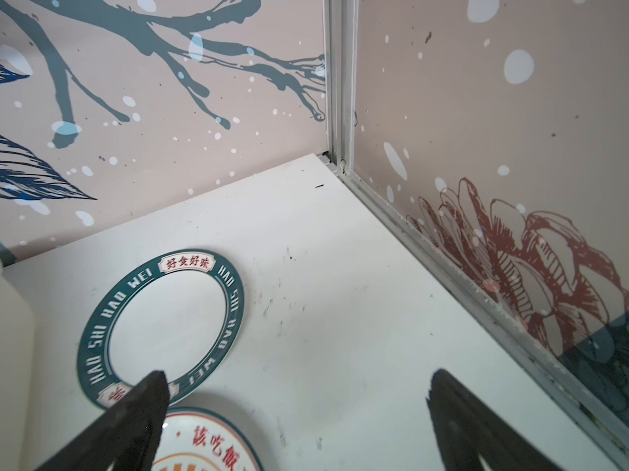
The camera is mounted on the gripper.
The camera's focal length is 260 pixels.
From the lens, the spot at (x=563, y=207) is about nine inches away.
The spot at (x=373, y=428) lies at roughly nine inches from the camera.
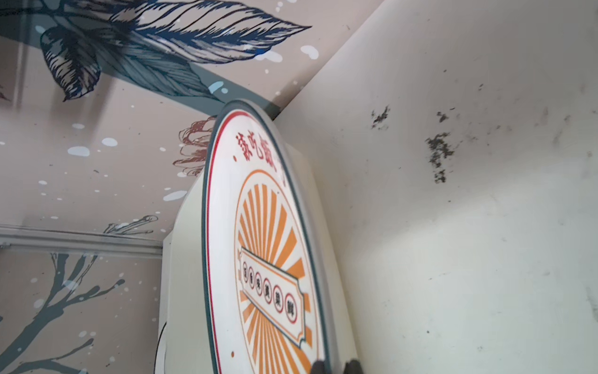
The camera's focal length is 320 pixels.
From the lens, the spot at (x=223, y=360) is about eight inches away.
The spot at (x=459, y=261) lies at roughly ten inches from the camera.
